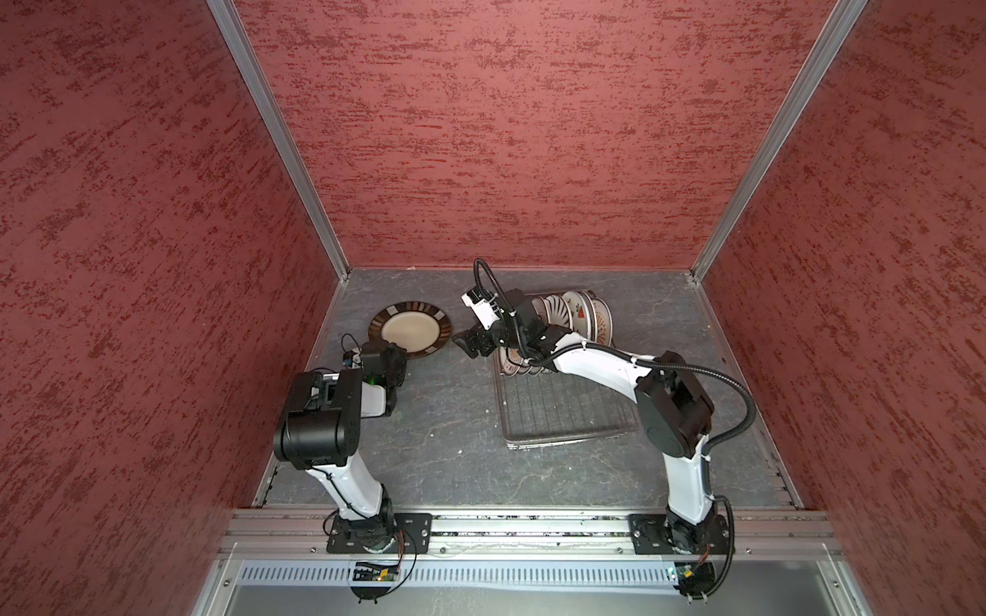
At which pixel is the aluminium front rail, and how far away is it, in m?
(470, 546), 0.738 m
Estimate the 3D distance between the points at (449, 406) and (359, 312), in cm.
43.1
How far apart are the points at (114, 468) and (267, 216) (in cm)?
57.1
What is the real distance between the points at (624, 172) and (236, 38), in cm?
92.5
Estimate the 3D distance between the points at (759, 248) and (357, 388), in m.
1.050
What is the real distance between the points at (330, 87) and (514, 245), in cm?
63.6
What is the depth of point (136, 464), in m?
0.565
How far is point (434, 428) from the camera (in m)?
0.895
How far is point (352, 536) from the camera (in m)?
0.686
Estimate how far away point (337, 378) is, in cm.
56.9
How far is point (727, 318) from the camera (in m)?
1.144
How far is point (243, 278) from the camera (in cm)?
80.3
